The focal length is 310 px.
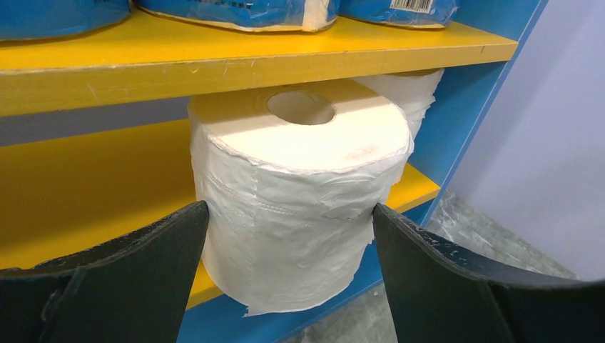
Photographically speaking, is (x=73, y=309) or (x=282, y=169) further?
(x=282, y=169)

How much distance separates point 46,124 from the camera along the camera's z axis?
11.04 inches

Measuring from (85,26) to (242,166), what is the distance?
0.069 metres

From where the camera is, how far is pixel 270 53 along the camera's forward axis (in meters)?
0.114

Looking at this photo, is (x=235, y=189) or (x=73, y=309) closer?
(x=73, y=309)

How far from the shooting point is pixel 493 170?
488 millimetres

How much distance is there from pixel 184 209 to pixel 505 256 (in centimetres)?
46.1

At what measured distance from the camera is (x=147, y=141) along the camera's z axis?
28.1cm

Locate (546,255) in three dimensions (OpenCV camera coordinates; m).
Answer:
(0.355, 0.119, 0.441)

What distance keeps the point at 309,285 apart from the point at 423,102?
159 millimetres

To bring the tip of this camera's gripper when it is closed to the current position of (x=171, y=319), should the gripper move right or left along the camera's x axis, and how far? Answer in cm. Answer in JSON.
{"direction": "left", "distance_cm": 4.0}

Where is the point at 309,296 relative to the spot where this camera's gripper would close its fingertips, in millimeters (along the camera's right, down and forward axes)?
(10, 48, 16)

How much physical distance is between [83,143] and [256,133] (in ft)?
0.727

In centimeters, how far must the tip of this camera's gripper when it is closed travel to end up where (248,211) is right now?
2.7

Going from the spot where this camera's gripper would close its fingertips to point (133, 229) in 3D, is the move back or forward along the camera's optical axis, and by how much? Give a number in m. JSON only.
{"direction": "forward", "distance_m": 0.054}

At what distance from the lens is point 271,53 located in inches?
4.52

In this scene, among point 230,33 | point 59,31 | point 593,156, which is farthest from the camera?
point 593,156

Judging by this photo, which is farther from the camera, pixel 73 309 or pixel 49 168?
pixel 49 168

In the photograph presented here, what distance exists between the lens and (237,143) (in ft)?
0.387

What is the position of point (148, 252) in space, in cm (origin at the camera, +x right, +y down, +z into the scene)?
(-4.5, 2.3, 9.1)

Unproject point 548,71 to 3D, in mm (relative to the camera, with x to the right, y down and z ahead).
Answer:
(322, -133, 397)

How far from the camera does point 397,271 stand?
11.3 centimetres

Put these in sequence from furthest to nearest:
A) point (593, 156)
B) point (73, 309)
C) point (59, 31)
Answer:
point (593, 156) → point (59, 31) → point (73, 309)

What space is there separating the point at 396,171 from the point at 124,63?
0.363 ft

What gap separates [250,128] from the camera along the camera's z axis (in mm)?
128

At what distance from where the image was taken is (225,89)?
110 millimetres
